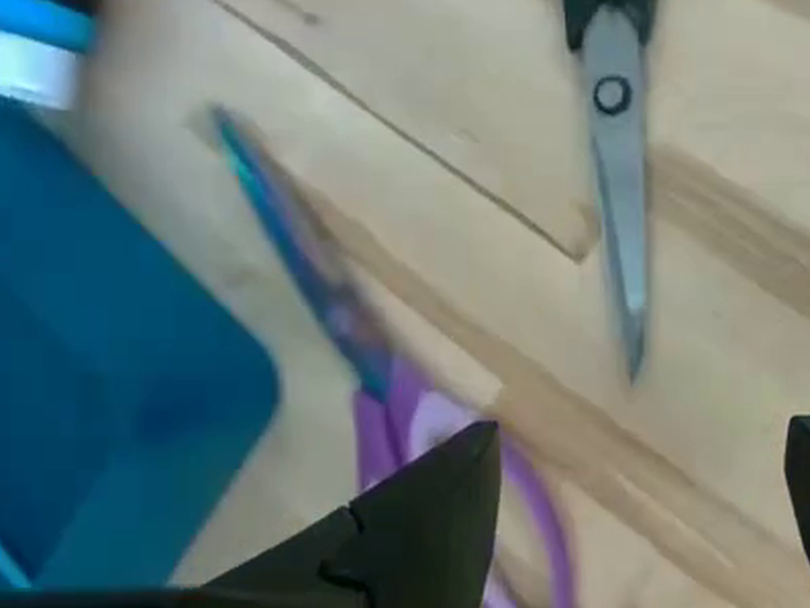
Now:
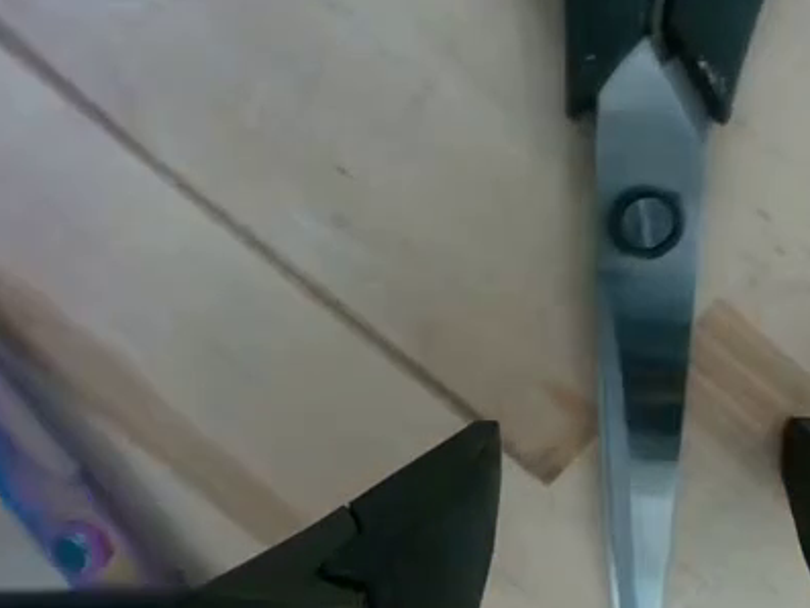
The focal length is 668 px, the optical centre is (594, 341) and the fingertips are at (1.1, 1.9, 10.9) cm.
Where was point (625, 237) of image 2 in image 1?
[601, 108]
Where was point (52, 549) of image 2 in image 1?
[318, 309]
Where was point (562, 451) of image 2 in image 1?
[585, 244]
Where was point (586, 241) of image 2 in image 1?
[585, 120]
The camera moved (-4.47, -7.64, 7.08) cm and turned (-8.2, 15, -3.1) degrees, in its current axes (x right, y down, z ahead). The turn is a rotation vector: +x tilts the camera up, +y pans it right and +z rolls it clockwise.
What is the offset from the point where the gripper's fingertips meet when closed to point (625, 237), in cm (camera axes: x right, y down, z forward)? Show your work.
Same point in image 1: (601, 108)
Lens distortion: small
Without the rotation = (601, 108) rotated by (8.2, -15, 3.1) degrees = (434, -20)
Disparity in y = -20 − 237 = -257 px
Pixels from centre = -20 − 341 = -361 px
Depth = (focal length × move down − pixels from centre × move ahead) / disparity = (668 × (-7.64) − (-361) × 7.08) / (-257) = (-5103.52 − (-2555.88)) / (-257) = -2547.64 / (-257) = 9.9 cm
Right of the camera = (x − centre x) × depth / focal length = (625 − 594) × 9.9 / 668 = 0.5 cm
Down from the camera = (y − centre y) × depth / focal length = (237 − 341) × 9.9 / 668 = -1.5 cm
Offset = (right, down, depth) − fingertips = (0.5, -1.5, 9.9) − (1.1, 1.9, 10.9) = (-0.6, -3.4, -1.0) cm
Would closing now pinch that exact spot? no
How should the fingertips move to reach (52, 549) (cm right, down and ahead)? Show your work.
Same point in image 1: (318, 309)
Lens distortion: small
Without the rotation = (318, 309) rotated by (8.2, -15, 3.1) degrees = (79, 175)
Disparity in y = 175 − 549 = -374 px
Pixels from centre = 175 − 341 = -166 px
Depth = (focal length × move down − pixels from centre × move ahead) / disparity = (668 × (-7.64) − (-166) × 7.08) / (-374) = (-5103.52 − (-1175.28)) / (-374) = -3928.24 / (-374) = 10.5 cm
Right of the camera ≈ -8.7 cm
Down from the camera ≈ 3.3 cm
Offset = (right, down, depth) − fingertips = (-8.7, 3.3, 10.5) − (1.1, 1.9, 10.9) = (-9.8, 1.4, -0.4) cm
Would closing now pinch that exact spot? no
